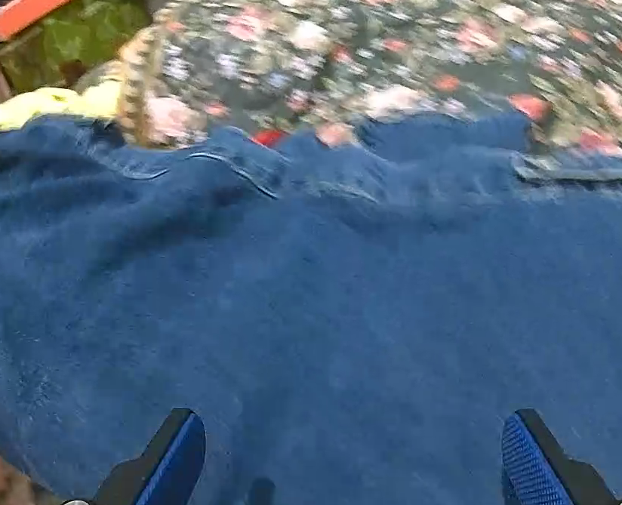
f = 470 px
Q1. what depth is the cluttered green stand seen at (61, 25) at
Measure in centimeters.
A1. 120.0

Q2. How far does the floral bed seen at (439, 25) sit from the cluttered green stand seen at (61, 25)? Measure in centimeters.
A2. 128.1

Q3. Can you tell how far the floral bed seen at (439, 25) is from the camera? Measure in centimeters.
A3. 46.9

